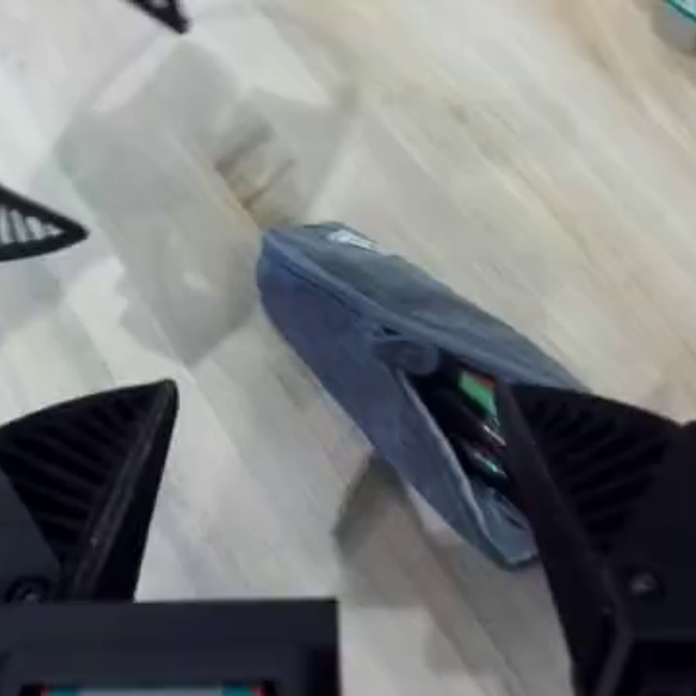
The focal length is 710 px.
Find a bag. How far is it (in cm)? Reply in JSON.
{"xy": [377, 325], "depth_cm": 33.8}
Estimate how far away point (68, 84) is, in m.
0.527
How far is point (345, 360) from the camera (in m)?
0.372
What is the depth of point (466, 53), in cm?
45.1
